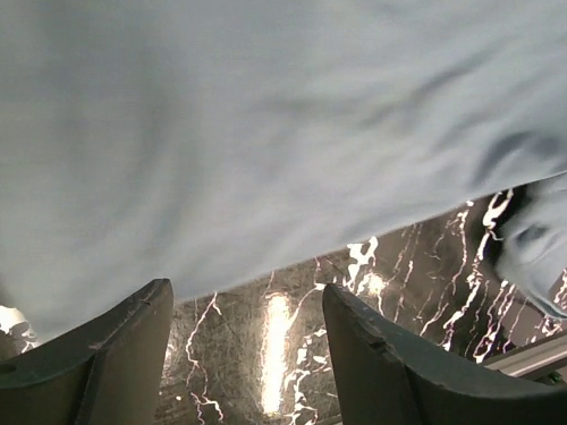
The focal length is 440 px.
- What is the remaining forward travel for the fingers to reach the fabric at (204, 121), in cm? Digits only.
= 9.7
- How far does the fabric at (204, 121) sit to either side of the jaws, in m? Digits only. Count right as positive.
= -0.022
